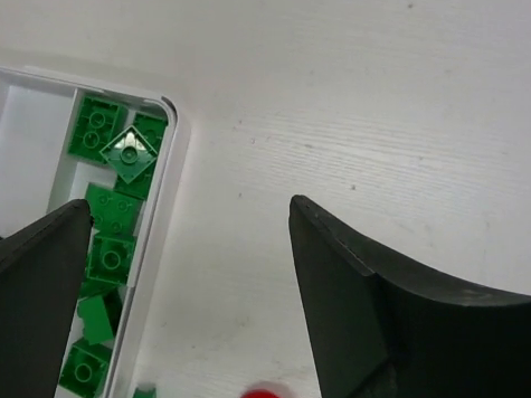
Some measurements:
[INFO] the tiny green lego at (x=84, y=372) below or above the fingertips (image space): below
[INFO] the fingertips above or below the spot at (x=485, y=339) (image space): above
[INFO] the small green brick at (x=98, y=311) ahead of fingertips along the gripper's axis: 0.03 m
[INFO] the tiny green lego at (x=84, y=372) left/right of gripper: left
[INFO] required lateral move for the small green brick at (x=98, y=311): left
